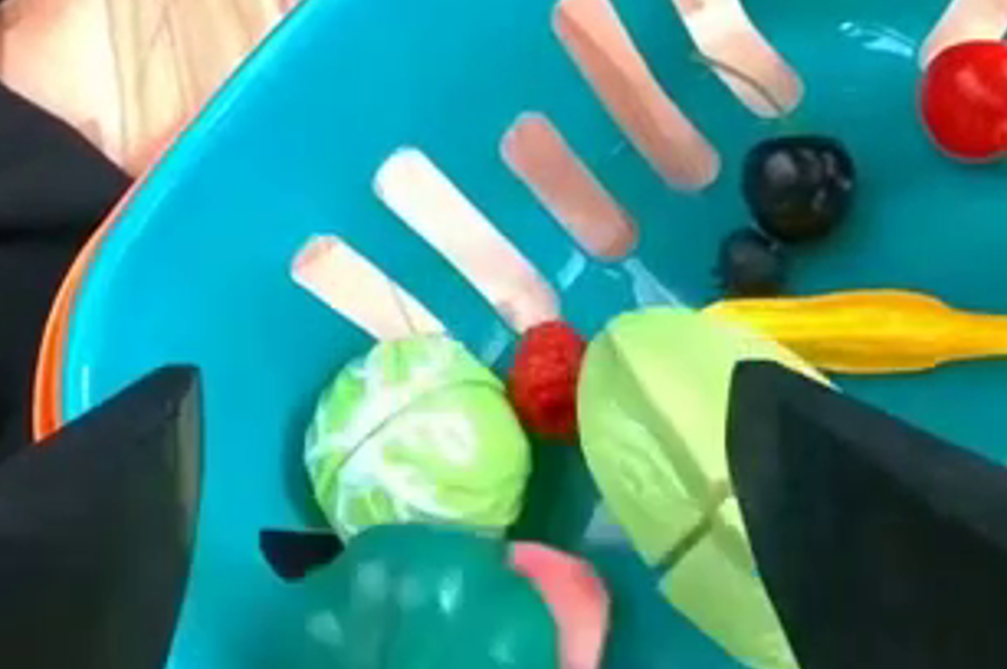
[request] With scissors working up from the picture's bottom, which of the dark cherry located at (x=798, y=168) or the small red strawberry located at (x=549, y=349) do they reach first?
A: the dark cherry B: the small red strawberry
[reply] B
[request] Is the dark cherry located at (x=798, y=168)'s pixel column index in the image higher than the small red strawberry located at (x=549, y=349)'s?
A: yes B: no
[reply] A
